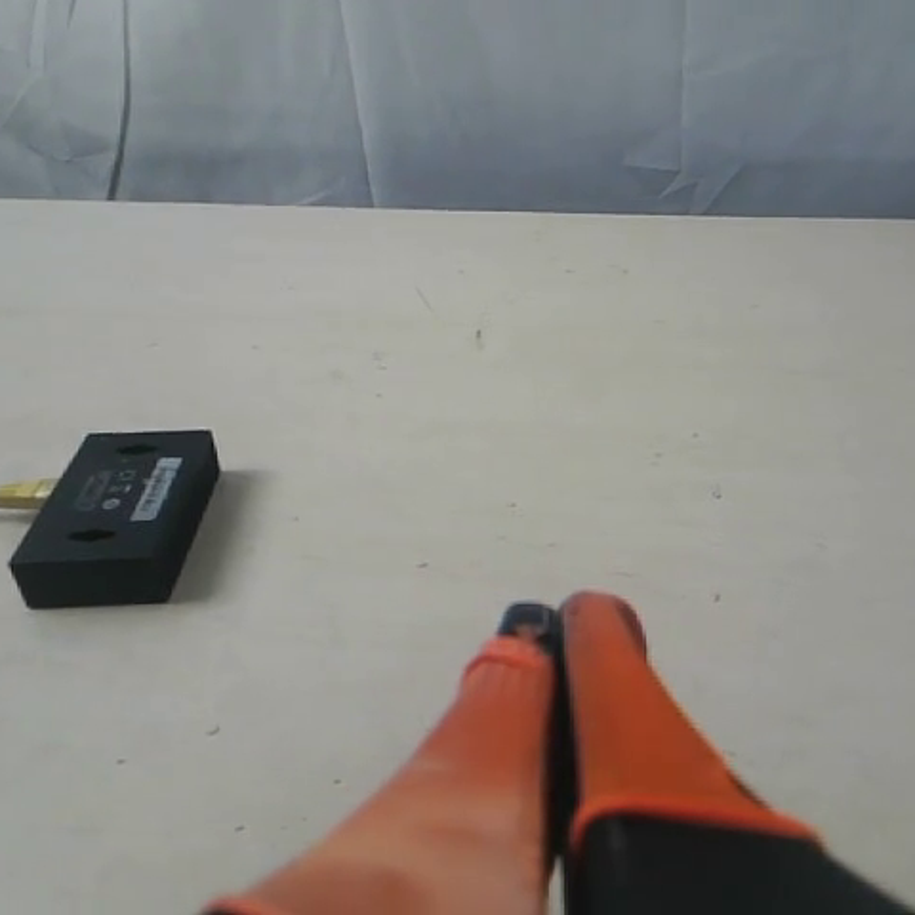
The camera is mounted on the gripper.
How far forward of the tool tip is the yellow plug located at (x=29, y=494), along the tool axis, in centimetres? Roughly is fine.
25 cm
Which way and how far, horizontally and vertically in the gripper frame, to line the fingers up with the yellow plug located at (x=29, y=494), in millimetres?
217 mm to the left, 93 mm down
